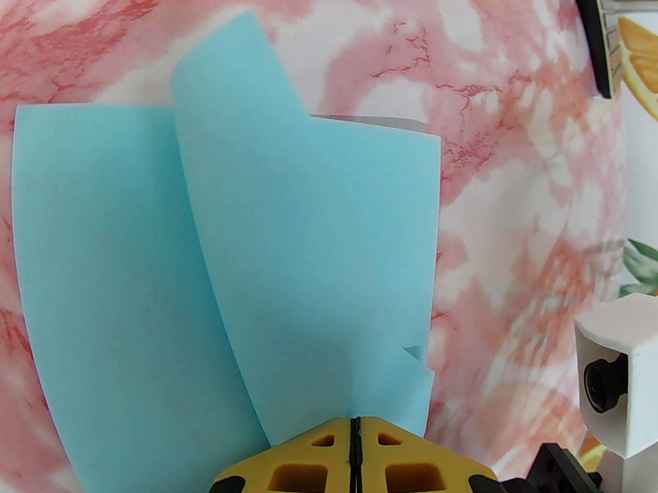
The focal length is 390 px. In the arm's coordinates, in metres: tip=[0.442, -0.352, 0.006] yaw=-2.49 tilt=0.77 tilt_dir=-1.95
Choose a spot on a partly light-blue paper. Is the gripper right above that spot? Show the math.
Partly light-blue paper: pixel (311, 219)
Where the gripper would land: (332, 419)
Gap right in the image ≈ -0.008 m
Gap up in the image ≈ 0.052 m
Image right, in the arm's axes = (cos(yaw), sin(yaw)) = (cos(-2.49), sin(-2.49)) = (-0.795, -0.606)
Image up, in the arm's axes = (-sin(yaw), cos(yaw)) = (0.606, -0.795)
Move = gap right × image right + gap up × image up = -0.008 × (-0.795, -0.606) + 0.052 × (0.606, -0.795) = (0.038, -0.036) m
New position = tip + move = (0.442, -0.352) + (0.038, -0.036) = (0.480, -0.388) m
Distance to move = √(0.038² + (-0.036)²) = 0.052 m
Lined up (within 0.02 m)? 0.052 ≥ 0.02, so no
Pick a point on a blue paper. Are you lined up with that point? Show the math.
Blue paper: pixel (152, 411)
Where the gripper would land: (332, 419)
Gap right in the image ≈ -0.045 m
Gap up in the image ≈ 0.017 m
Image right, in the arm's axes = (cos(yaw), sin(yaw)) = (cos(-2.49), sin(-2.49)) = (-0.795, -0.606)
Image up, in the arm's axes = (-sin(yaw), cos(yaw)) = (0.606, -0.795)
Move = gap right × image right + gap up × image up = -0.045 × (-0.795, -0.606) + 0.017 × (0.606, -0.795) = (0.046, 0.014) m
New position = tip + move = (0.442, -0.352) + (0.046, 0.014) = (0.488, -0.338) m
Distance to move = √(0.046² + 0.014²) = 0.048 m
Lined up (within 0.02 m)? 0.048 ≥ 0.02, so no
